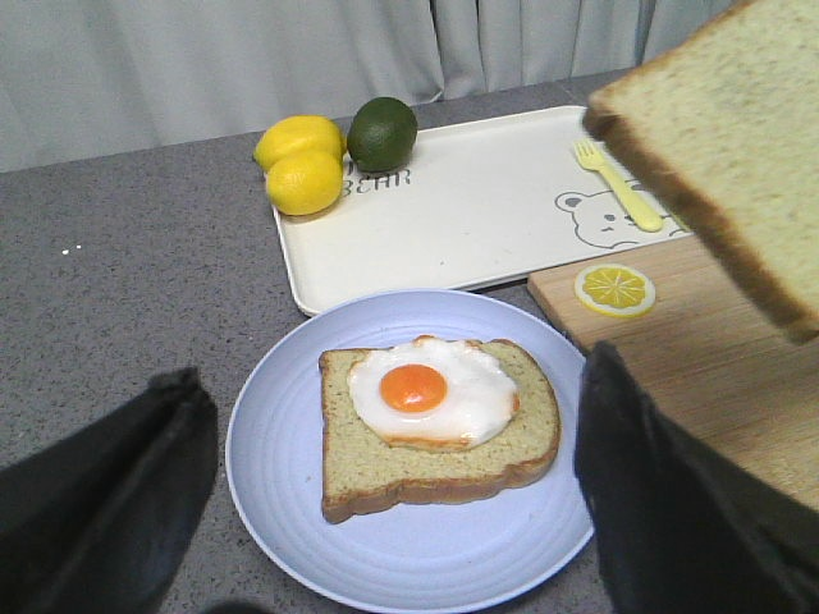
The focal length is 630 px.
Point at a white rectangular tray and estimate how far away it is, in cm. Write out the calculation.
Pixel: (493, 204)
Endpoints: (281, 245), (598, 177)
Size in the image = √((598 − 281)² + (245 − 177)²) = 324 px
True size ≈ 31.3 cm
Depth = focal length × true size ÷ size in the image = 630 × 31.3 ÷ 324 = 60.9 cm
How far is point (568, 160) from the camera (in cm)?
64.8
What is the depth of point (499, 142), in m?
0.684
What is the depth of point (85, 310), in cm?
50.1
